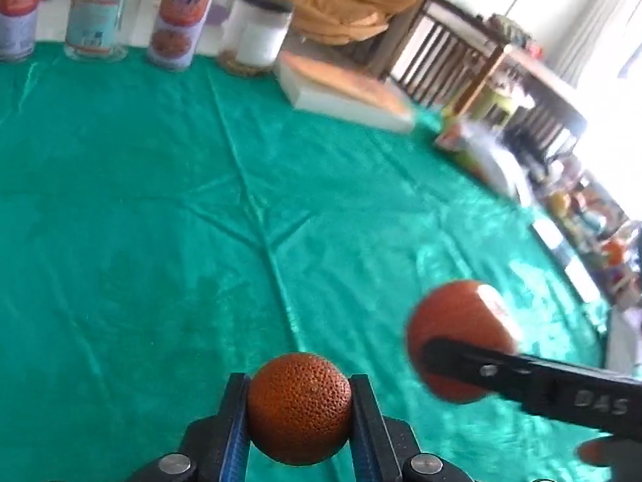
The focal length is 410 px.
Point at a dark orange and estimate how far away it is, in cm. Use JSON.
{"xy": [299, 400], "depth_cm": 10.1}
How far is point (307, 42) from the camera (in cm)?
191.1
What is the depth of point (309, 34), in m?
1.680
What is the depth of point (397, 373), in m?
0.299
